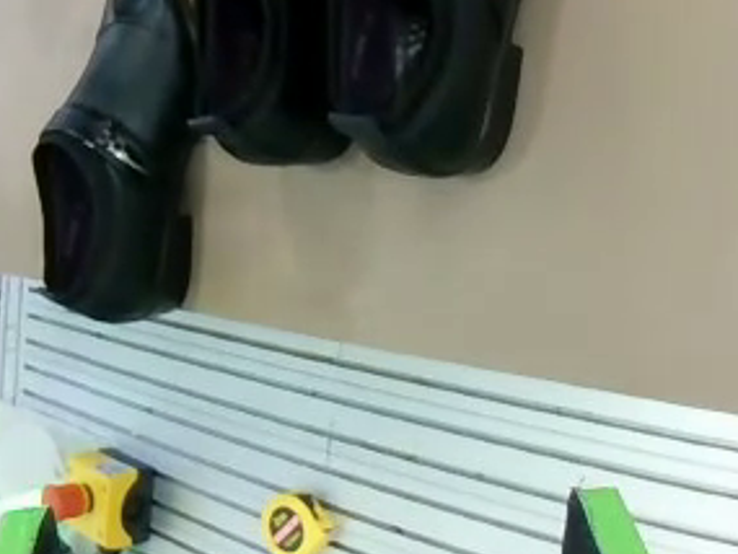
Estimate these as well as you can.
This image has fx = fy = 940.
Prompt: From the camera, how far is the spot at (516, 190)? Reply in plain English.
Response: It's about 19.8 inches away.

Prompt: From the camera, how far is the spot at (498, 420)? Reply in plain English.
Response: It's about 26.2 inches away.

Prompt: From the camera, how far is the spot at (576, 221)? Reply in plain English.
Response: It's about 19.0 inches away.

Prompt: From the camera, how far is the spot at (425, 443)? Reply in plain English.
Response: It's about 27.7 inches away.

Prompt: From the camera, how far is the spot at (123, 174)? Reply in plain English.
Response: It's about 23.5 inches away.

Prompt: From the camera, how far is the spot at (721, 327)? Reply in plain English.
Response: It's about 17.1 inches away.

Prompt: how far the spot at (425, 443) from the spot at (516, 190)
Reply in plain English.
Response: Around 10.5 inches, point to point.

